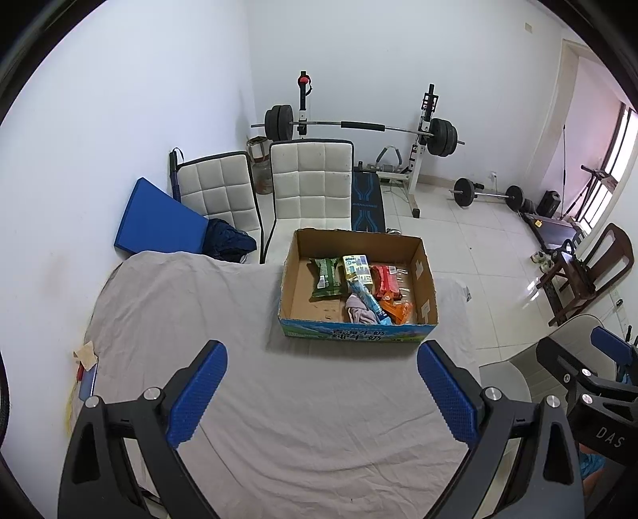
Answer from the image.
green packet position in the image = (325, 278)
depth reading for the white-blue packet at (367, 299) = 55 centimetres
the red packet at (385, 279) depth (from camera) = 61 centimetres
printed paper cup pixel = not found
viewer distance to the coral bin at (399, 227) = can't see any coral bin
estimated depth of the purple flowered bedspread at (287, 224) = can't see any purple flowered bedspread
